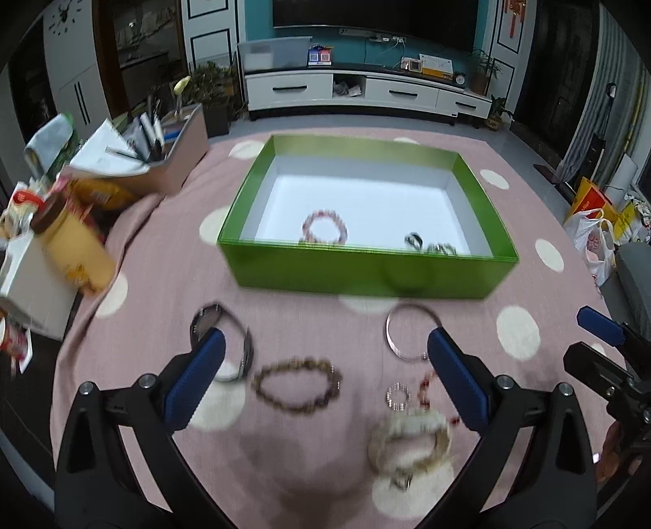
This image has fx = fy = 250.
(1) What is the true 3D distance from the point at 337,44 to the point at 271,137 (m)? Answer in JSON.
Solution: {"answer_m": 1.87}
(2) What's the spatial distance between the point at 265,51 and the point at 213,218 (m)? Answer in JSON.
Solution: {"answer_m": 1.61}
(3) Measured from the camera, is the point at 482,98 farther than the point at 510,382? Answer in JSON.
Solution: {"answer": true}
